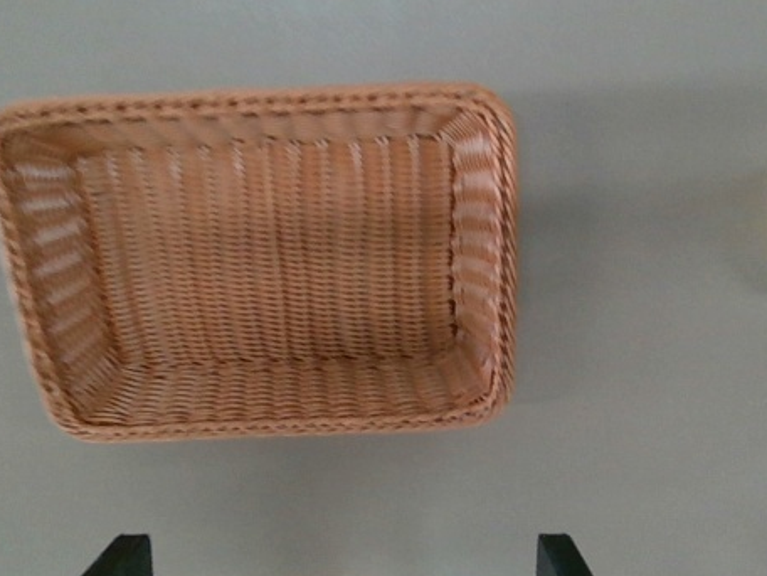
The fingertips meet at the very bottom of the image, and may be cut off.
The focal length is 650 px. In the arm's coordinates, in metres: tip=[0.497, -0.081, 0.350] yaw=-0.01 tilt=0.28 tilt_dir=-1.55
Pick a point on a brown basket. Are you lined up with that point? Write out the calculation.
Brown basket: at (259, 261)
Going straight down, the gripper lands at: (367, 220)
Offset right in the image ≈ -0.083 m
Offset up in the image ≈ -0.030 m
Image right, in the arm's axes = (cos(yaw), sin(yaw)) = (cos(-0.01), sin(-0.01)) = (1.000, -0.010)
Image up, in the arm's axes = (-sin(yaw), cos(yaw)) = (0.010, 1.000)
Move = offset right * image right + offset up * image up = -0.083 * (1.000, -0.010) + (-0.030) * (0.010, 1.000) = (-0.083, -0.029) m
Target = tip + move = (0.497, -0.081) + (-0.083, -0.029) = (0.414, -0.110) m
Distance to move = sqrt((-0.083)^2 + (-0.029)^2) = 0.088 m
Lined up (within 0.02 m)? 0.088 >= 0.02, so no
